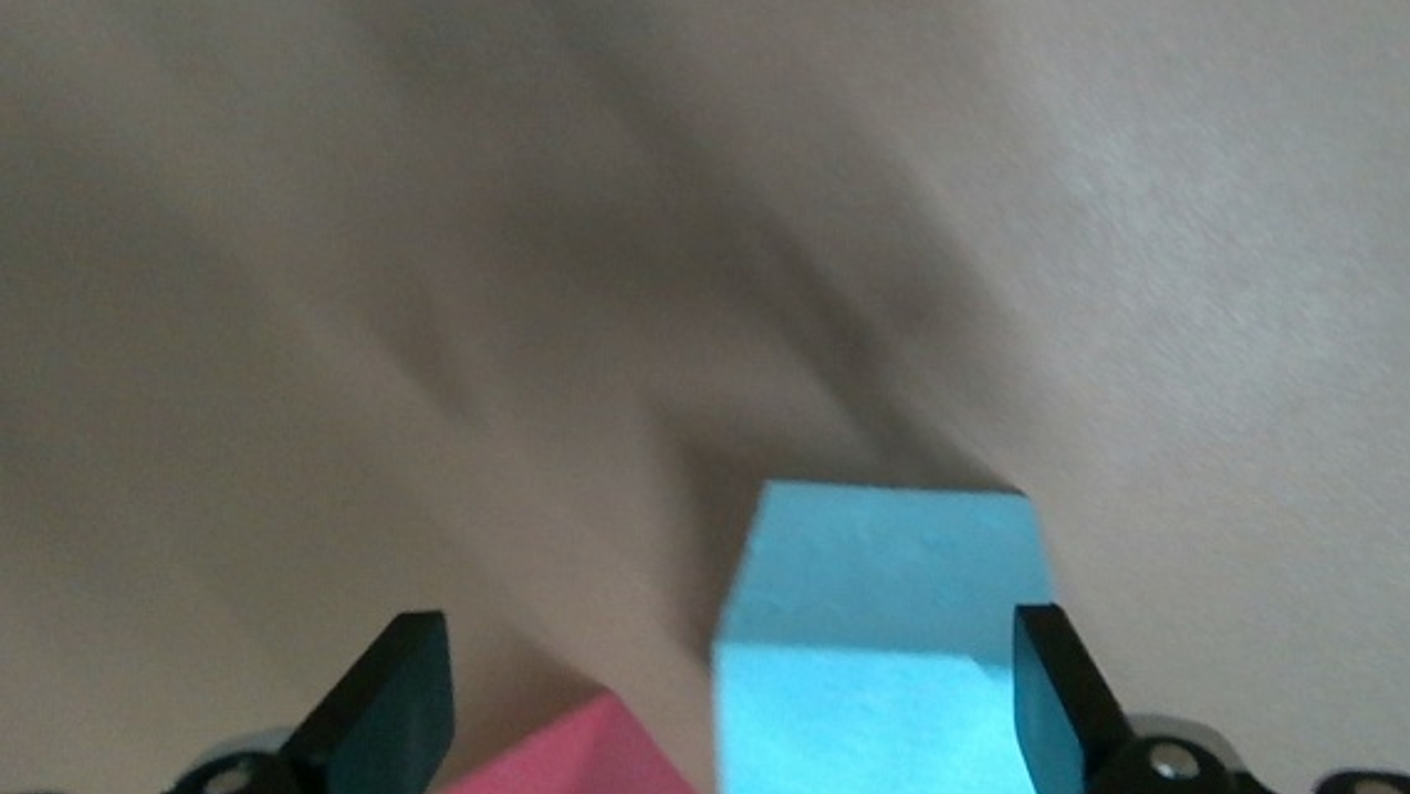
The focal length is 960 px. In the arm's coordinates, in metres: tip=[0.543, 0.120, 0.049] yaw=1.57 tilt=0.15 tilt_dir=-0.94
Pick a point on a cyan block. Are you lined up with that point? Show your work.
Cyan block: pixel (867, 730)
Where the gripper would land: (734, 619)
Offset right in the picture ≈ 0.023 m
Offset up in the picture ≈ -0.014 m
Picture right, in the arm's axes = (cos(yaw), sin(yaw)) = (cos(1.57), sin(1.57)) = (0.001, 1.000)
Picture up, in the arm's axes = (-sin(yaw), cos(yaw)) = (-1.000, 0.001)
Move = offset right × picture right + offset up × picture up = 0.023 × (0.001, 1.000) + (-0.014) × (-1.000, 0.001) = (0.014, 0.023) m
New position = tip + move = (0.543, 0.120) + (0.014, 0.023) = (0.557, 0.143) m
Length of the move = √(0.014² + 0.023²) = 0.027 m
Lined up (within 0.02 m)? 0.027 ≥ 0.02, so no
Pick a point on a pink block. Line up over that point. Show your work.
Pink block: pixel (585, 792)
Where the gripper would land: (734, 619)
Offset right in the picture ≈ -0.039 m
Offset up in the picture ≈ -0.061 m
Picture right, in the arm's axes = (cos(yaw), sin(yaw)) = (cos(1.57), sin(1.57)) = (0.001, 1.000)
Picture up, in the arm's axes = (-sin(yaw), cos(yaw)) = (-1.000, 0.001)
Move = offset right × picture right + offset up × picture up = -0.039 × (0.001, 1.000) + (-0.061) × (-1.000, 0.001) = (0.061, -0.039) m
New position = tip + move = (0.543, 0.120) + (0.061, -0.039) = (0.604, 0.081) m
Length of the move = √(0.061² + (-0.039)²) = 0.072 m
Lined up before moving (within 0.02 m)? 0.072 ≥ 0.02, so no
